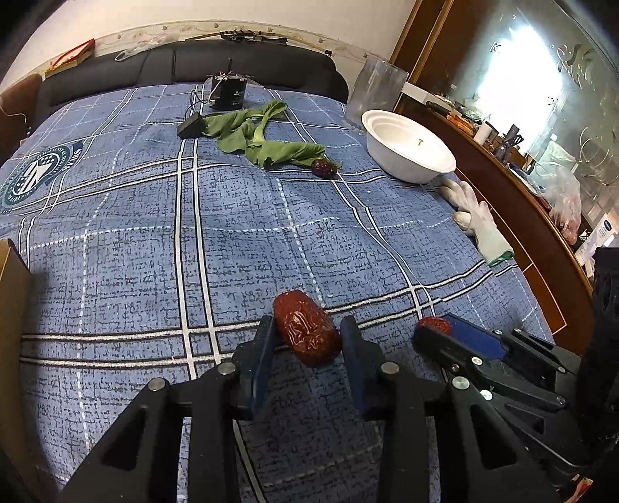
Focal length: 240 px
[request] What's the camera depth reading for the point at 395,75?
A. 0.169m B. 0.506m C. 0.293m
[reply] C. 0.293m
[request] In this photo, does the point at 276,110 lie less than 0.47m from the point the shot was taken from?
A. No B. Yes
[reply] B. Yes
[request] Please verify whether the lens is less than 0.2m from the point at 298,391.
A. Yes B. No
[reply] A. Yes
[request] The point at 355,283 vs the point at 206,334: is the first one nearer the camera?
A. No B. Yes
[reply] A. No
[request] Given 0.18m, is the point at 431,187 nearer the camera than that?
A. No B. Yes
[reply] A. No
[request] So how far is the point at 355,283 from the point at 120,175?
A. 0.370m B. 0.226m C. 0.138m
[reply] B. 0.226m
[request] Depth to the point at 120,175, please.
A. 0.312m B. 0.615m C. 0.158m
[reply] C. 0.158m
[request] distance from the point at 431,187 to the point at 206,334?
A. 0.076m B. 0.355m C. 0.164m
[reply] B. 0.355m
